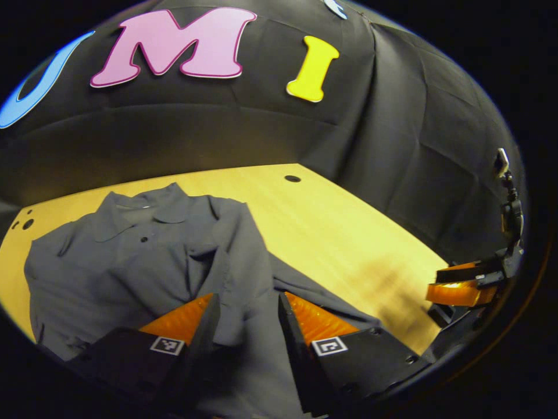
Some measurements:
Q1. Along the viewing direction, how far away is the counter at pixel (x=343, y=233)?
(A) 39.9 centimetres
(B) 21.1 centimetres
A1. (A) 39.9 centimetres

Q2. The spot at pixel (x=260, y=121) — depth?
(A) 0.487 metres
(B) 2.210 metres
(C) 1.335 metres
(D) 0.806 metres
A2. (A) 0.487 metres

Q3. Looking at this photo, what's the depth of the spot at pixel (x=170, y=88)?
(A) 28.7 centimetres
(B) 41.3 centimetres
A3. (A) 28.7 centimetres

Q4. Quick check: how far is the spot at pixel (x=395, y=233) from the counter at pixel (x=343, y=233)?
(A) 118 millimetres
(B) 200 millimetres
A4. (B) 200 millimetres

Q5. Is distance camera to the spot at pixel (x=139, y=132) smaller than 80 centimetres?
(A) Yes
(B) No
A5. (A) Yes

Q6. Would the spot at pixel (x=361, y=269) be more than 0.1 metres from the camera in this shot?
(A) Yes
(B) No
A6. (A) Yes

